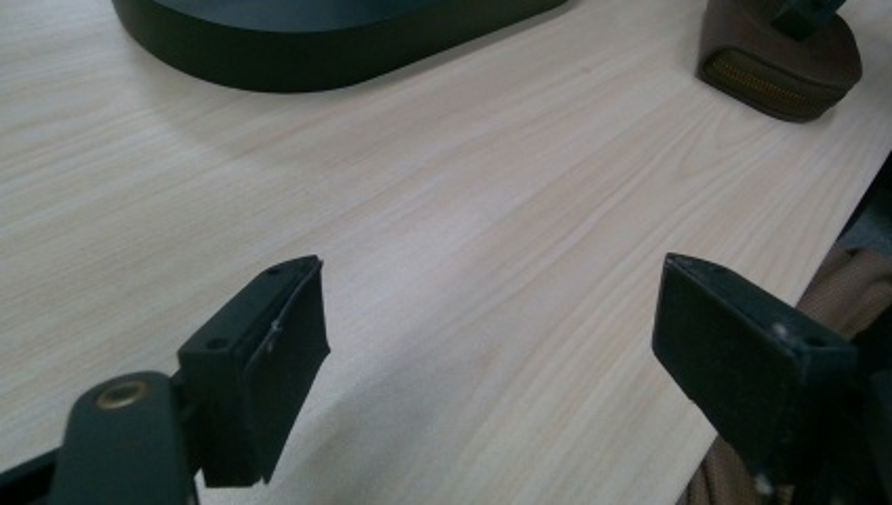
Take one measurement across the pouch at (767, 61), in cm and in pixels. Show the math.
True span: about 9.2 cm
Endpoints: (699, 61), (859, 61)
Span in pixels = 859 - 699 = 160 px
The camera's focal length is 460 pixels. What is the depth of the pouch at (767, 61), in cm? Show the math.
Distance = focal length * true span / span in pixels = 460 * 9.2 / 160 = 26.4 cm
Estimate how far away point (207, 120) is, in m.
0.182
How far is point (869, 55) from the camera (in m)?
0.337
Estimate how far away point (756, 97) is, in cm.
26.5
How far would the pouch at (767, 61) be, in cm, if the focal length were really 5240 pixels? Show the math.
Distance = focal length * true span / span in pixels = 5240 * 9.2 / 160 = 301.3 cm
